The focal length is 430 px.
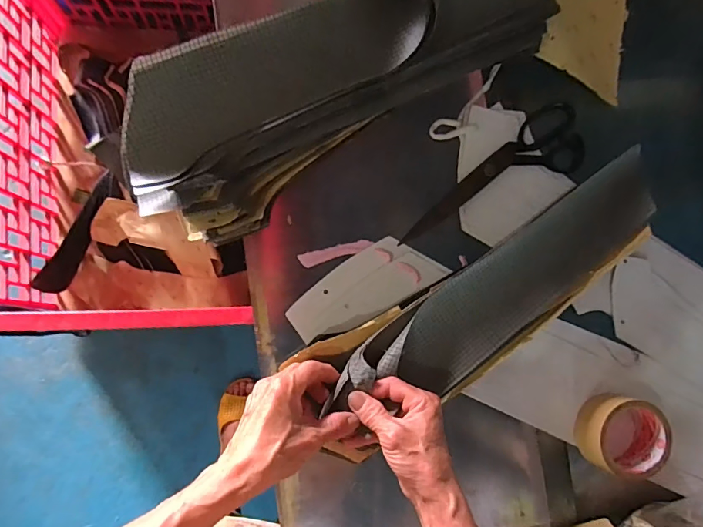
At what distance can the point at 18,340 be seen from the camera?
3.312 feet

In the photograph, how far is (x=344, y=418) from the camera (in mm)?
384

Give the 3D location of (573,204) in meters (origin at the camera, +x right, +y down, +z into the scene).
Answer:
(0.248, -0.063, 0.488)

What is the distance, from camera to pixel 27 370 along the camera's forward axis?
101.6cm

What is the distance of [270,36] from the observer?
0.44m

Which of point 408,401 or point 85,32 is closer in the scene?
point 408,401

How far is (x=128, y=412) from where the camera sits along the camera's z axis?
104.9cm

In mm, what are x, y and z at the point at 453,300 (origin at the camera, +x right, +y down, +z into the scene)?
(109, 41, 457)

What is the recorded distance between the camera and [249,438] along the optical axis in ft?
1.11

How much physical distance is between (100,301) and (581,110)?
104.7 centimetres

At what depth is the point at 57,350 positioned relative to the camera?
1030 millimetres

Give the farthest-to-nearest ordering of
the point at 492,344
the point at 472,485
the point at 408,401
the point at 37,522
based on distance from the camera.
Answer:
1. the point at 37,522
2. the point at 472,485
3. the point at 492,344
4. the point at 408,401

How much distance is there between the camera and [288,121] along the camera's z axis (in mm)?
444

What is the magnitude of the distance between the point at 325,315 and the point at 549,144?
0.36 meters

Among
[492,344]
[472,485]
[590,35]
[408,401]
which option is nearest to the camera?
[408,401]

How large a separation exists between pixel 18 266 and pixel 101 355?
0.895ft

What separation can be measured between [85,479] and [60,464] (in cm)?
7.0

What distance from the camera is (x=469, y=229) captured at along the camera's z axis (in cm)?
53.6

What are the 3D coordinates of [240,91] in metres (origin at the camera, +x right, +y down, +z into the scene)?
(-0.109, -0.166, 0.446)

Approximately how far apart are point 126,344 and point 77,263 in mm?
216

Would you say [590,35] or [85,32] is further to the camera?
[85,32]

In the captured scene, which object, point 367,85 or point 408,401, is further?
point 367,85

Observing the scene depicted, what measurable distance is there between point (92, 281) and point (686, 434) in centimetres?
116.1
